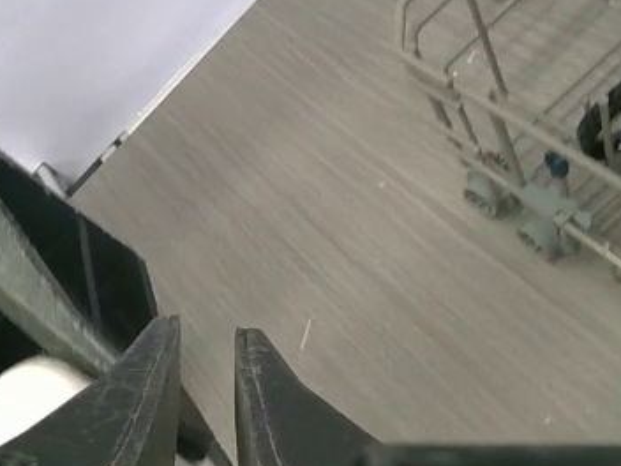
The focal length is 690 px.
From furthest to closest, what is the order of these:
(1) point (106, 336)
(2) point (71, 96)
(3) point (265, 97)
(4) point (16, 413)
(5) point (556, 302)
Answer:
(2) point (71, 96) → (3) point (265, 97) → (5) point (556, 302) → (1) point (106, 336) → (4) point (16, 413)

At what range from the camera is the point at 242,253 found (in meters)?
0.556

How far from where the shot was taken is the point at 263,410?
94 mm

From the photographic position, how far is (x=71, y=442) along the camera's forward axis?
0.079 meters

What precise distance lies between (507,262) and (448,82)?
0.157m

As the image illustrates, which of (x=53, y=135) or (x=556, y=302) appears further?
(x=53, y=135)

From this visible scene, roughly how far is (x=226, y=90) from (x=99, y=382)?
569 mm

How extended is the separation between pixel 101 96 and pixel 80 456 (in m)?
0.714

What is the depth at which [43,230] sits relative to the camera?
17.7cm

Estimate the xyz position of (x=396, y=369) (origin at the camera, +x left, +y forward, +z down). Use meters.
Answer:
(-0.054, 0.456, 0.089)

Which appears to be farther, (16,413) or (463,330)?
(463,330)

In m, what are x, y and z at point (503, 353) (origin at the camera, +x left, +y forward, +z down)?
(-0.114, 0.431, 0.073)

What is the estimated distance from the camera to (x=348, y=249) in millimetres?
513

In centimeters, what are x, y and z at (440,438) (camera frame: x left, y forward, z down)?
(-7.7, 42.5, 12.4)

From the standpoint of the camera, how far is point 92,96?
730mm

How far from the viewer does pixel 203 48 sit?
2.282 ft

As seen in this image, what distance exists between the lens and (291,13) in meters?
0.653

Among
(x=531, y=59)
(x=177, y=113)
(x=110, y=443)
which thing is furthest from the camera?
(x=177, y=113)

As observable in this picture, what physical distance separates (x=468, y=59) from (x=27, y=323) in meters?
0.454

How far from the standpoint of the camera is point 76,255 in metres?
0.181

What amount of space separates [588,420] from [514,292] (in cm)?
8.7

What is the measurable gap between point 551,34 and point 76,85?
0.459 metres

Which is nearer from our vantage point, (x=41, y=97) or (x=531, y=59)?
(x=531, y=59)
